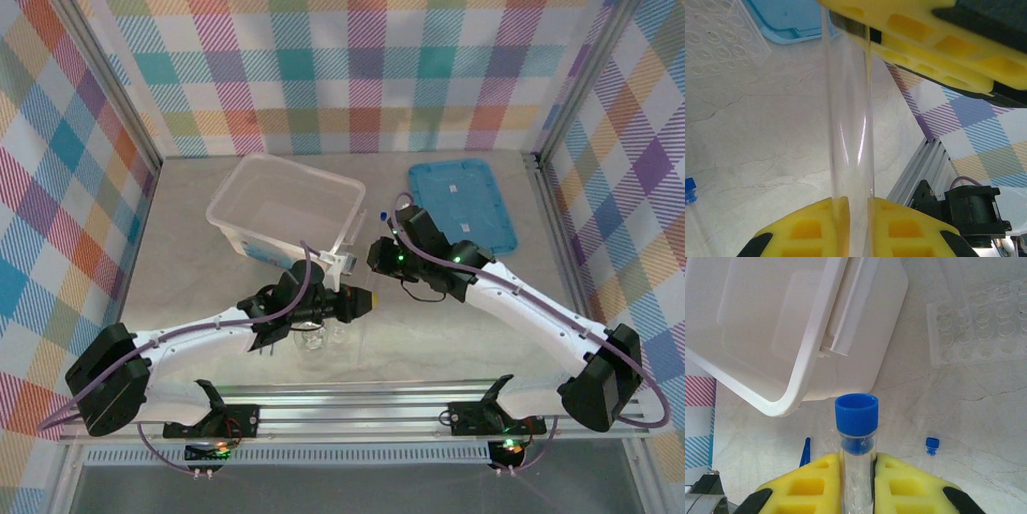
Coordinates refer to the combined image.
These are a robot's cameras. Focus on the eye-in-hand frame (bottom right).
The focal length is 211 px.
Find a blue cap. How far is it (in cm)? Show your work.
Pixel: (856, 412)
Opposite edges: (835, 415), (878, 415)
Size in the image = 878 - 835 = 43 px
Physical size ≈ 1.5 cm
Depth = focal length · physical size / size in the image = 211 · 1.5 / 43 = 7.4 cm
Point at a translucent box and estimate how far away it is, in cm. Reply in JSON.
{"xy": [792, 326], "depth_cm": 43.4}
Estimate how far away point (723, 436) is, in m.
0.560
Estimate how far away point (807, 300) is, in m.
0.415
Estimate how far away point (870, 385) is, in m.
0.306
